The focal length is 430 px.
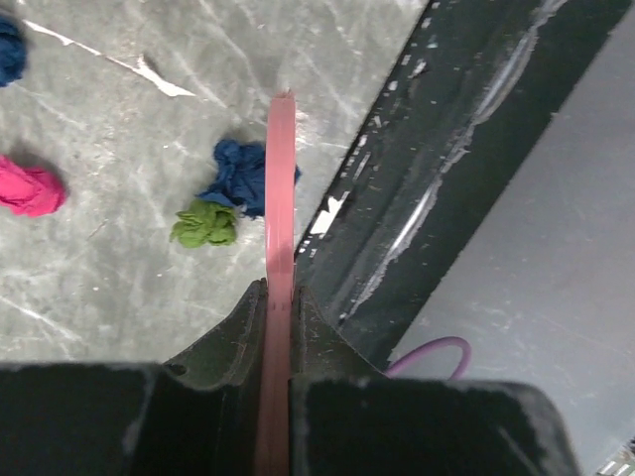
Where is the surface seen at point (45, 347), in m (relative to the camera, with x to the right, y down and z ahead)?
(-0.200, 0.081, 0.304)

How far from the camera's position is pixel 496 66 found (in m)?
0.271

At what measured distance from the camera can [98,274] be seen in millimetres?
286

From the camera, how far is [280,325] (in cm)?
10.4

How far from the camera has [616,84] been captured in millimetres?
293

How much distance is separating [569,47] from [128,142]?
27.8 cm

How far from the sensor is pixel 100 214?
267mm

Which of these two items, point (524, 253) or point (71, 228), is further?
point (524, 253)

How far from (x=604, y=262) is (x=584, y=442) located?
26.8cm

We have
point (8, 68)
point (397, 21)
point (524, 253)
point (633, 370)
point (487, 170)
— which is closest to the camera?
point (8, 68)

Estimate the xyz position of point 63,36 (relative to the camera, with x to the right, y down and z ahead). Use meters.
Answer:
(-0.133, -0.106, 0.218)

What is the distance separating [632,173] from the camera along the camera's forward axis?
13.08 inches

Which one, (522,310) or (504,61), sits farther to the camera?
(522,310)

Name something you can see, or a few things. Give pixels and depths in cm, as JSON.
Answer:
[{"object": "navy wad", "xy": [242, 174], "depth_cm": 25.7}, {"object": "pink brush", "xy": [281, 188], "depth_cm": 14.4}, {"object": "magenta wad", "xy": [15, 185], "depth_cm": 23.0}, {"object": "green wad", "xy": [203, 224], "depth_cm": 25.4}]

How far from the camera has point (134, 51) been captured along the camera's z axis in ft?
0.749

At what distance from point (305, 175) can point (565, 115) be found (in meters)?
0.182

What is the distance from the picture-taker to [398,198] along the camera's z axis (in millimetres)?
303

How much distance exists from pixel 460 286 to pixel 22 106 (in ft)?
1.061
